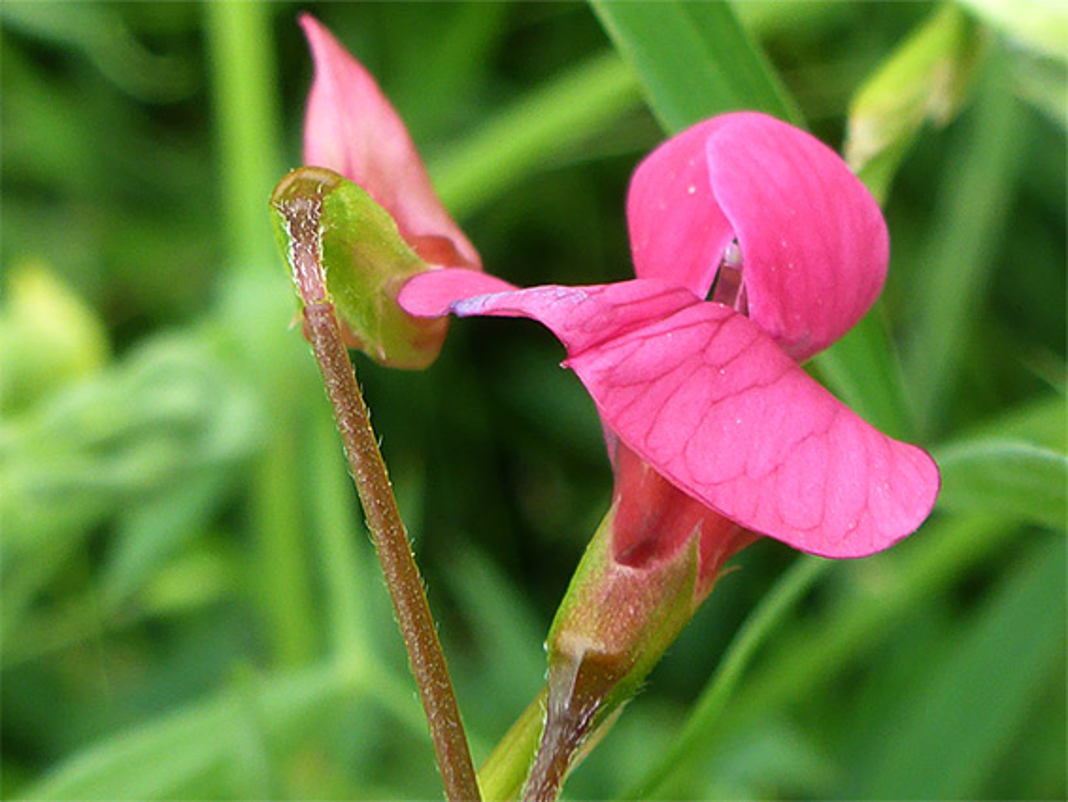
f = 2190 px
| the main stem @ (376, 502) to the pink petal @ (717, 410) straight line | 0.9 centimetres |
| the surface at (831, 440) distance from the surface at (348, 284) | 1.4 centimetres |
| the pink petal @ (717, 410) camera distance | 5.3 centimetres |
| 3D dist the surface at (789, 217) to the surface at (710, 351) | 0.5 centimetres |
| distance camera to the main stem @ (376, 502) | 5.4 centimetres |
